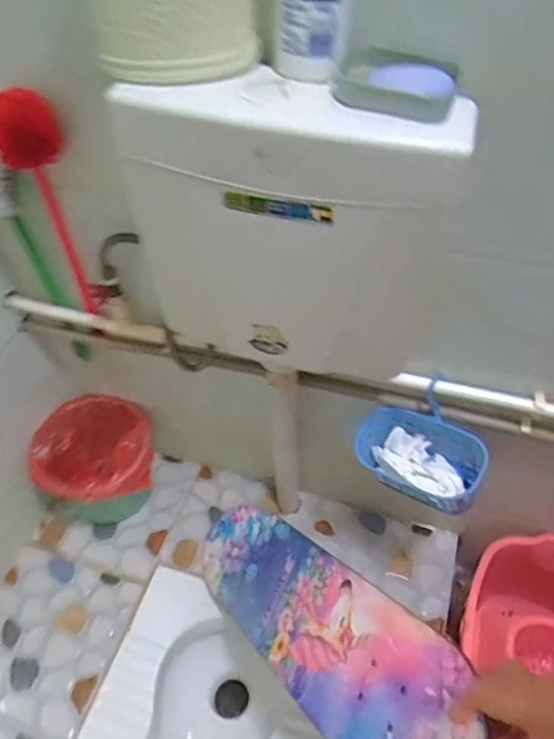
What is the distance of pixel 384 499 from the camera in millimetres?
1268

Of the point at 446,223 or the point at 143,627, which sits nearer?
the point at 446,223

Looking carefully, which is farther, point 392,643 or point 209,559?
point 209,559

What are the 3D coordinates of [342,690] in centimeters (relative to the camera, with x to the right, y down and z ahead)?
(8.6, 42.1, 77.0)

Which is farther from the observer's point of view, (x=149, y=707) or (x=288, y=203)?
(x=149, y=707)

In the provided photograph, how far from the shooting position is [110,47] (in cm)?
54.9

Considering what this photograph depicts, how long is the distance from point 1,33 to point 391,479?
81.8cm

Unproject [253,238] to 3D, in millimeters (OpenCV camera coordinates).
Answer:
(-26, -146, 653)

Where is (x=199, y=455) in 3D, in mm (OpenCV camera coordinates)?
(-176, 195, 1324)

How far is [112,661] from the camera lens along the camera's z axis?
1100 mm

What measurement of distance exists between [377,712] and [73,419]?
80.4 cm

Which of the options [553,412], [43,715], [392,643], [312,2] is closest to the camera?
[312,2]

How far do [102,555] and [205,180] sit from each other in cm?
89.7

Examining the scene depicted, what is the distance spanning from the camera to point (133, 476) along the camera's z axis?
114.8 centimetres

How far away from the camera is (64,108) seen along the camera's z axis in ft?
2.45

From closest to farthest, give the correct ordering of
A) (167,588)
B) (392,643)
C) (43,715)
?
(392,643), (43,715), (167,588)

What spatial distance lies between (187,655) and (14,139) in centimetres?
104.5

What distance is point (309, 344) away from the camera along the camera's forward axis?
0.79m

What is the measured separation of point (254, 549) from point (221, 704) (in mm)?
372

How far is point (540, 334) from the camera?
31.41 inches

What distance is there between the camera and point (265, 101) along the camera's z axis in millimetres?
554

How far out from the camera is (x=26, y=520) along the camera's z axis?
1257mm

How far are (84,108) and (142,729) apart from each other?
1.00 meters
